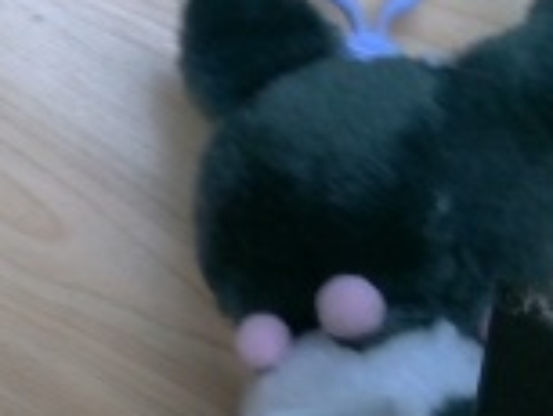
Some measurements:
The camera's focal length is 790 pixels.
what is distance of point 45,175 to the camera
Give it in m.
0.175 m
I need to know which is nearer the camera, point 56,334 or the small plush toy at pixel 381,312.
The small plush toy at pixel 381,312
What is the depth value of point 27,92 in m?
0.180 m
Point 157,41 — depth in m?
0.190 m
What is the depth value of point 16,117 in m?
0.177 m
How far away does point 117,388 sit from the point where this was shot in m?
0.164 m
